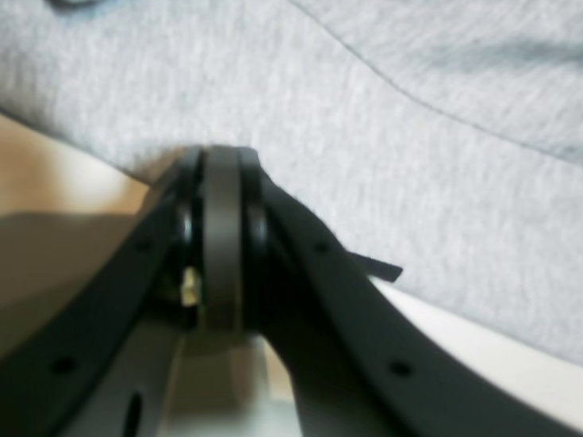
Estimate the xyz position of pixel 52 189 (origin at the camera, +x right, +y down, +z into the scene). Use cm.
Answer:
(-6.5, -0.8, 11.0)

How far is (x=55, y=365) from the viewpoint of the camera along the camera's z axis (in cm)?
5.5

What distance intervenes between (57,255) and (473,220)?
123mm

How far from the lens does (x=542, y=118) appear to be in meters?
0.142

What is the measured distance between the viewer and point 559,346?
0.502 feet

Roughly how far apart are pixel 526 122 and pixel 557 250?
0.041 meters

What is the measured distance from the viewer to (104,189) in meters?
0.114

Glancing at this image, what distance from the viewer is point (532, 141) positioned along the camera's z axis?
0.471ft

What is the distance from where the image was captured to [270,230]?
0.302ft

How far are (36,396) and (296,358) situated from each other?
1.86 inches

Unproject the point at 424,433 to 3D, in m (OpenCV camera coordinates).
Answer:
(0.015, 0.024, 0.052)

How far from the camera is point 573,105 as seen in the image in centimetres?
14.2

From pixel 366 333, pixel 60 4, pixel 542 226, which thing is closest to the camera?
pixel 366 333

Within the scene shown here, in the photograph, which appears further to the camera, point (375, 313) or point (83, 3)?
point (83, 3)

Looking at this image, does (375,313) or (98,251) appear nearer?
(375,313)

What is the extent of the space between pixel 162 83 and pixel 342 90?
0.051 meters

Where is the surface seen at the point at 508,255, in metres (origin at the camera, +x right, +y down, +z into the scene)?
(0.066, 0.011, 0.145)

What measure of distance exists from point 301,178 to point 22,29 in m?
0.085

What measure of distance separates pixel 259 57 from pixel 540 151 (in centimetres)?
9.1

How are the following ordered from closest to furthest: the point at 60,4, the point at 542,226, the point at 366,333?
the point at 366,333
the point at 60,4
the point at 542,226

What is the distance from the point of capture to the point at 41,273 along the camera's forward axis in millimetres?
113

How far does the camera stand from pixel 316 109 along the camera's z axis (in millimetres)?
127
